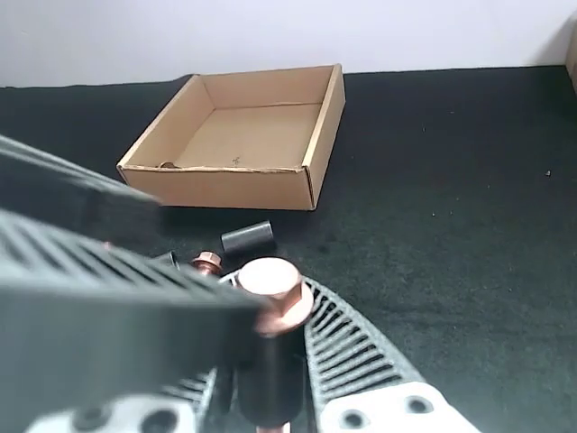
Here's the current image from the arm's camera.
Query: Which is at less depth: point (439, 91) or the box at (217, 185)? Reply in plain English.
Result: Between the box at (217, 185) and point (439, 91), the nearer to the camera turns out to be the box at (217, 185).
Query: Which is at less depth: point (418, 96) or the bolt at (271, 287)? Reply in plain English.
Result: Between the bolt at (271, 287) and point (418, 96), the nearer to the camera turns out to be the bolt at (271, 287).
Query: Which is at less depth: point (270, 207) or point (284, 63)? Reply in plain English.
Result: Between point (284, 63) and point (270, 207), the nearer to the camera turns out to be point (270, 207).
